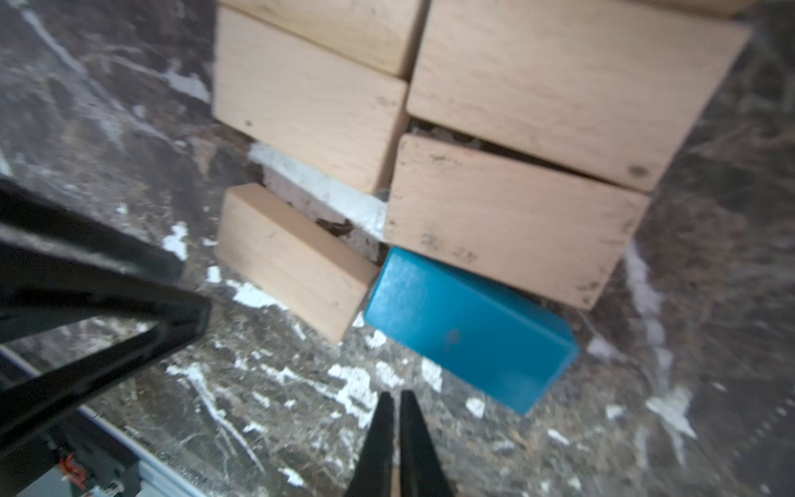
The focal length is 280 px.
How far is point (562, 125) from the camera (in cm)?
6.3
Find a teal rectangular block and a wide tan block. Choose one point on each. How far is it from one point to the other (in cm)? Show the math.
Teal rectangular block: at (469, 331), depth ≈ 8.3 cm
Wide tan block: at (511, 219), depth ≈ 7.2 cm
Gap across the image ≈ 3.1 cm
Depth gap = 8.3 - 7.2 = 1.1 cm
Straight-line distance = √(gap across the image² + depth gap²) = √(3.1² + 1.1²) = 3.3 cm
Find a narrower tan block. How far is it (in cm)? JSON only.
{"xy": [292, 258], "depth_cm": 9.8}
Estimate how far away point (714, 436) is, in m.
0.088
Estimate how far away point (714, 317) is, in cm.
7.8
